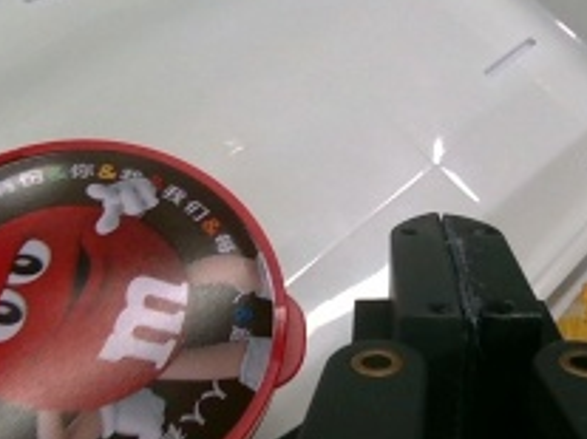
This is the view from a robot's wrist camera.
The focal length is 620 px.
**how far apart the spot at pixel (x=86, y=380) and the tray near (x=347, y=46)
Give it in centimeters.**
17.9

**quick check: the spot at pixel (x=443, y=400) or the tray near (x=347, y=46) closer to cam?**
spot at pixel (x=443, y=400)

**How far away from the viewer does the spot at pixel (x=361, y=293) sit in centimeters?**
19.2

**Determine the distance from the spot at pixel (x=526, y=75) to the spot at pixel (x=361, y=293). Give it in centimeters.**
12.3

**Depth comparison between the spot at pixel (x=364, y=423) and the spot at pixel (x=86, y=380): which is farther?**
spot at pixel (x=86, y=380)

